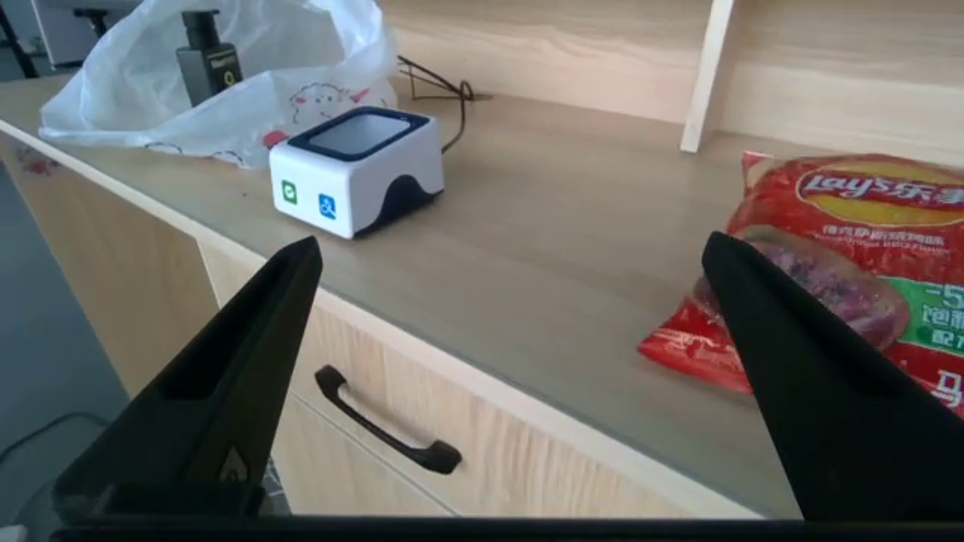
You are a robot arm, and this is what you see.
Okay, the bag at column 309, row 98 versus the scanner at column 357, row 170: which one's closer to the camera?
scanner
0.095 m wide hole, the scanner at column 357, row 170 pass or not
No
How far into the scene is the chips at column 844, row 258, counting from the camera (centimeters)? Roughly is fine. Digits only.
23
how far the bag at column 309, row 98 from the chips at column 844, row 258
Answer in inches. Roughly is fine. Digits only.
18
